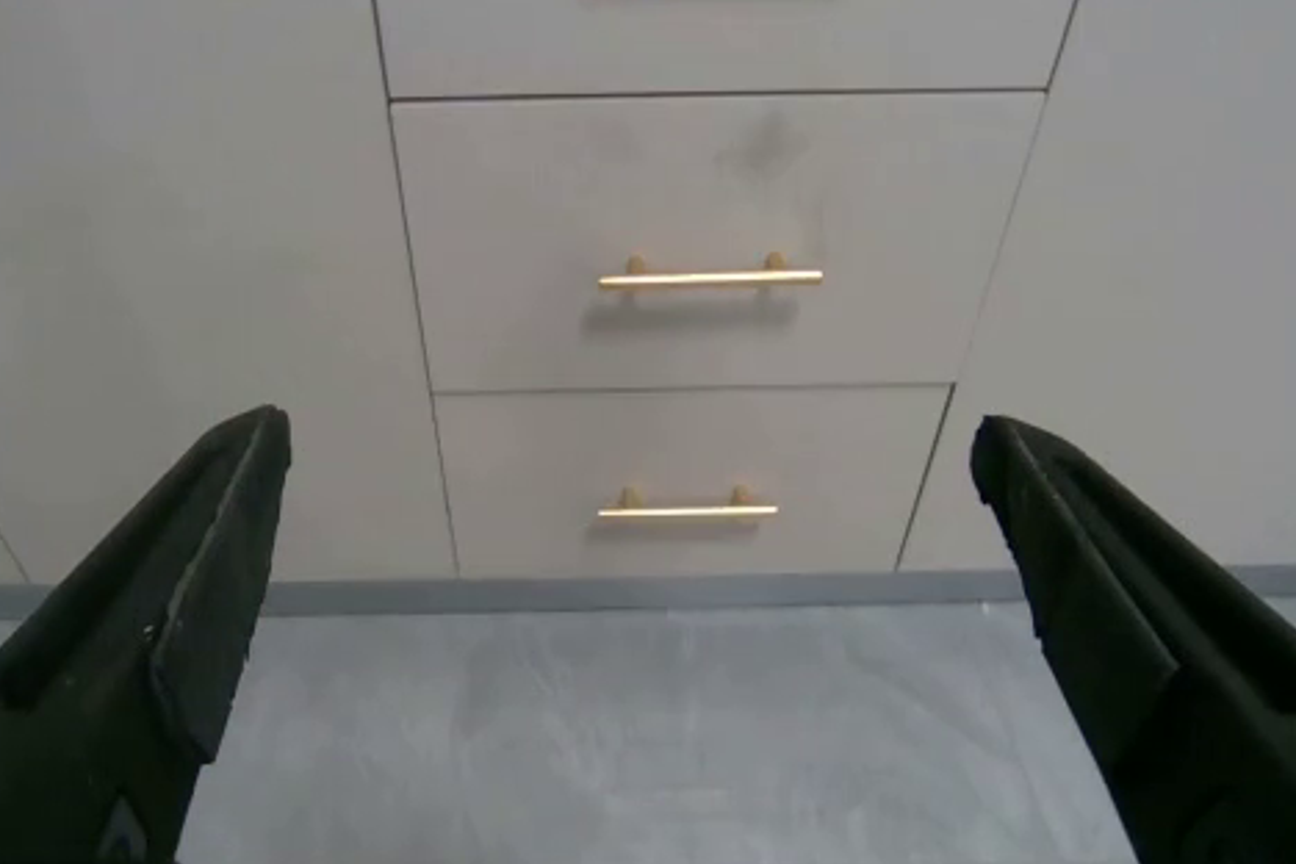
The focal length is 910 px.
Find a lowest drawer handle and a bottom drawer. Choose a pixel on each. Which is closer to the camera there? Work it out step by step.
Lowest drawer handle: pixel (771, 278), depth ≈ 56.8 cm
Bottom drawer: pixel (826, 450), depth ≈ 68.5 cm
Comparison: 56.8 < 68.5
Answer: lowest drawer handle
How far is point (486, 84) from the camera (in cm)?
49.1
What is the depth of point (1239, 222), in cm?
54.8
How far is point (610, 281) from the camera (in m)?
0.571
